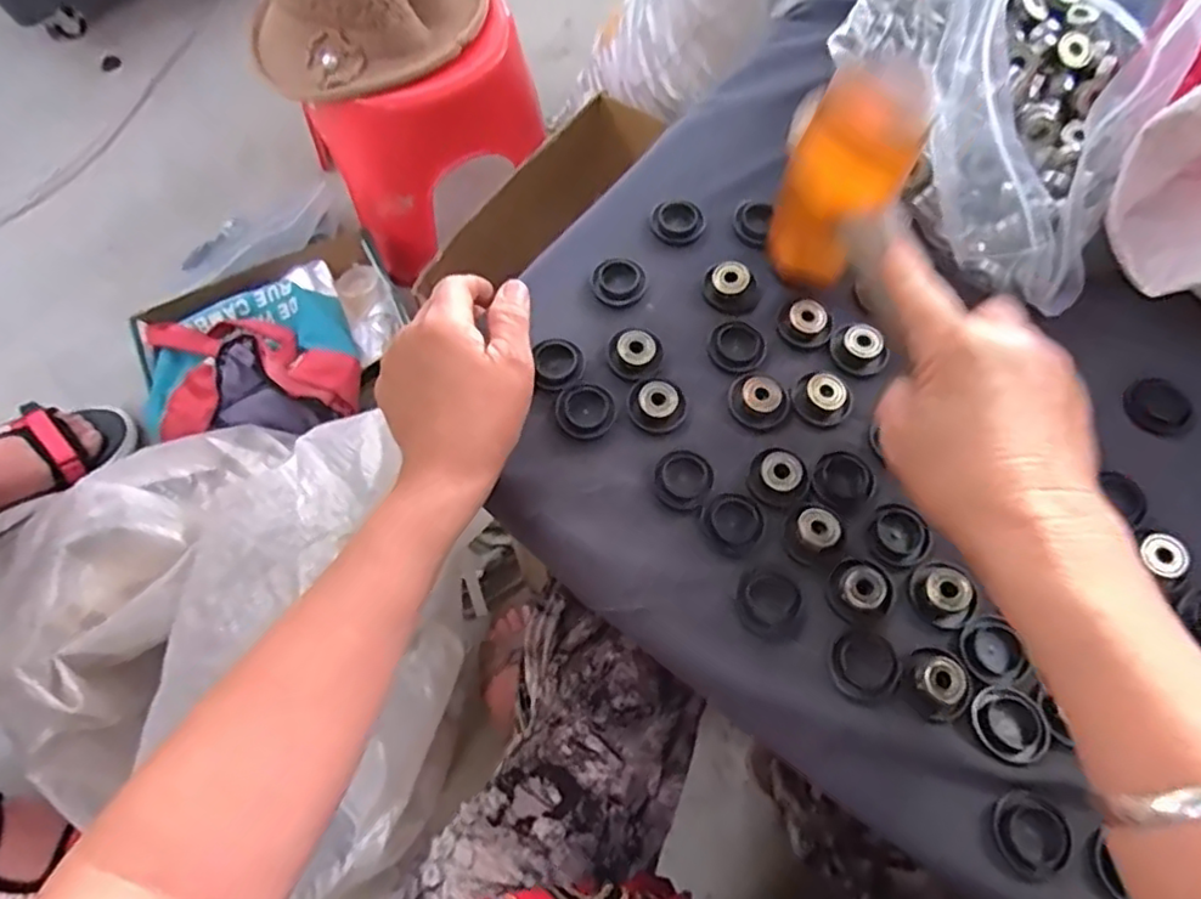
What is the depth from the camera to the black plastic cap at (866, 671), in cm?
35.4
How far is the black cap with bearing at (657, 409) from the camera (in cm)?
40.9
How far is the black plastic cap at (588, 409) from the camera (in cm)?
40.7
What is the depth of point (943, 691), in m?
0.34
